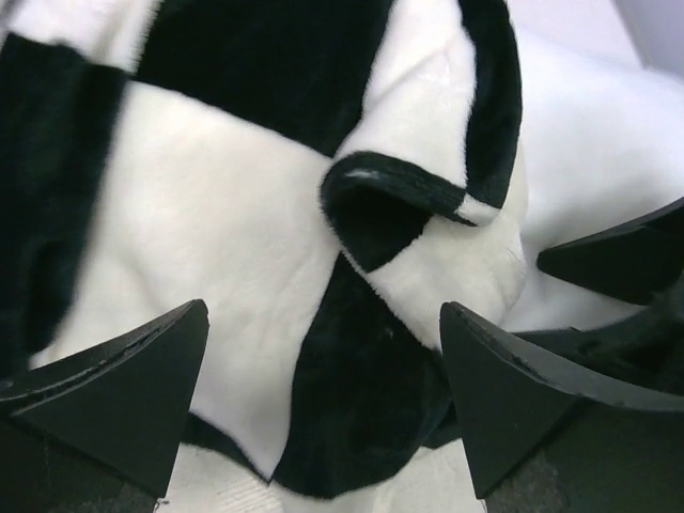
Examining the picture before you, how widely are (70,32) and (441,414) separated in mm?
246

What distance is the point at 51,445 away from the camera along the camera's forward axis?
2.76 inches

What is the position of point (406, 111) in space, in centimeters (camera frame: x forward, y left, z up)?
(15.4, -2.5, 5.5)

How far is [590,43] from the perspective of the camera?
537mm

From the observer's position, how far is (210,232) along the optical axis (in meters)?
0.174

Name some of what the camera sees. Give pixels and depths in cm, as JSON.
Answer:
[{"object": "pillowcase", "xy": [246, 235], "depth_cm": 17.8}]

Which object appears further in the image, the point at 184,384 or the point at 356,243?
the point at 356,243

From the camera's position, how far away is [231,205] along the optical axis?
0.580 ft

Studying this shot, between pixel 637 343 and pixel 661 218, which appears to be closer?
pixel 637 343

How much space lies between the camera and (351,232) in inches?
6.45

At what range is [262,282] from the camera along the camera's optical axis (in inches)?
7.13

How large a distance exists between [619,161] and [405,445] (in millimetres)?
226

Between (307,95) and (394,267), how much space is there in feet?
0.275

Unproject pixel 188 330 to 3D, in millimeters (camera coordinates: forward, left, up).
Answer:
(131, 47, -22)

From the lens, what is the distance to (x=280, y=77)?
7.18 inches

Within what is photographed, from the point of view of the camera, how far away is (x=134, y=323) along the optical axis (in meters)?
0.169

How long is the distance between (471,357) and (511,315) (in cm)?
17.7
